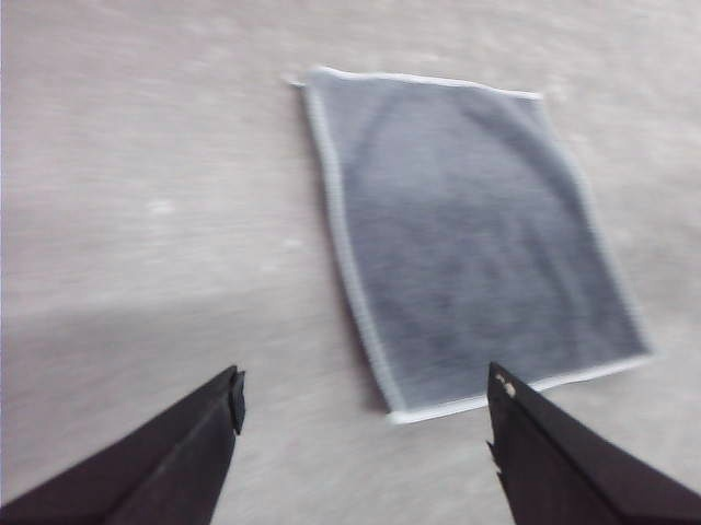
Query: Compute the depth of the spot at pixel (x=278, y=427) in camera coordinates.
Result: It's about 266 millimetres away.
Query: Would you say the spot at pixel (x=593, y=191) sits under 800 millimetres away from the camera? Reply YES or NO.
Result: YES
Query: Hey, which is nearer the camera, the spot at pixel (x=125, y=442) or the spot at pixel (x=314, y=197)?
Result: The spot at pixel (x=125, y=442) sits closer.
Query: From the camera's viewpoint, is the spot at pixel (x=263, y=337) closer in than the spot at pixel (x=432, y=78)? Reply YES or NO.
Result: YES
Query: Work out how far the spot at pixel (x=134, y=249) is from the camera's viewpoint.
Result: Close to 273 millimetres.
